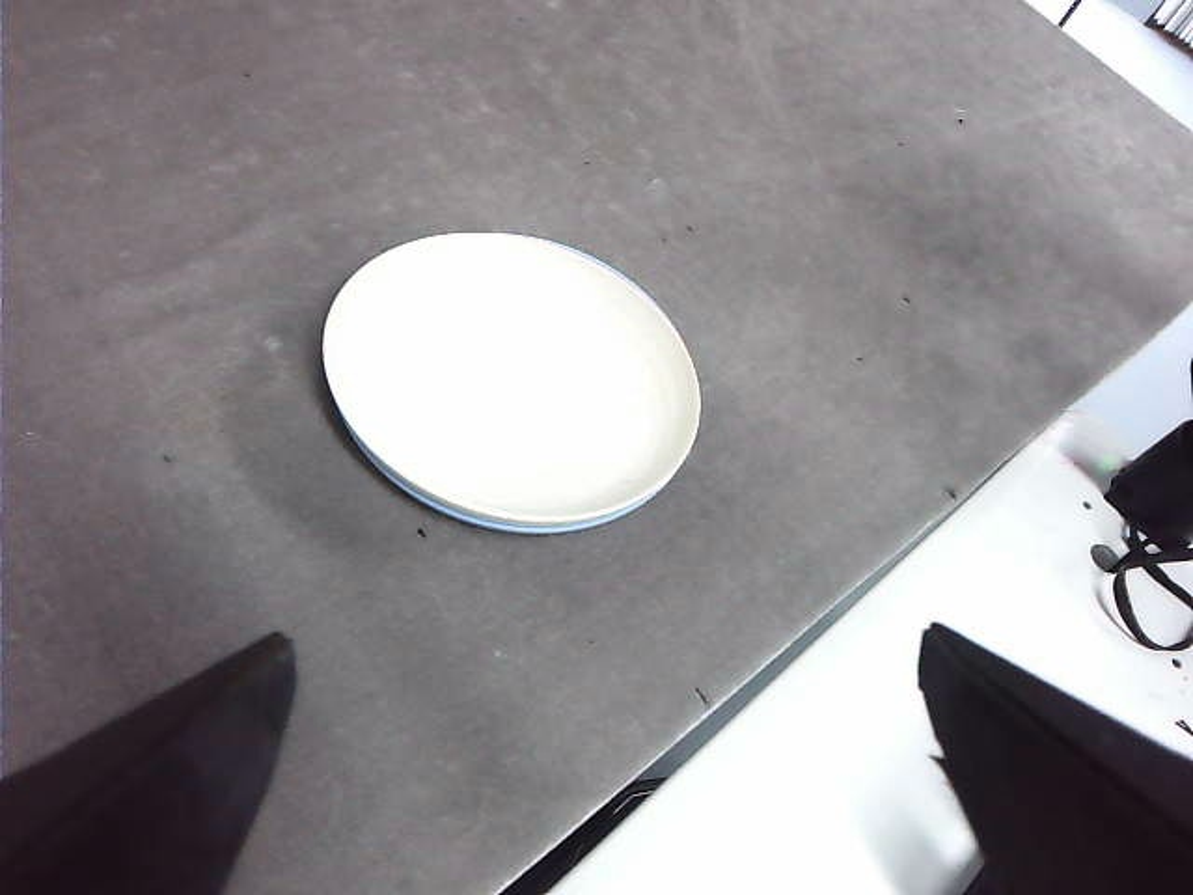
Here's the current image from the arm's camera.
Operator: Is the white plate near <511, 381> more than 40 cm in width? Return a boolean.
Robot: false
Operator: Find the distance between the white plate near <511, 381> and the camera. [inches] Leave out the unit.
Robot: 18.7
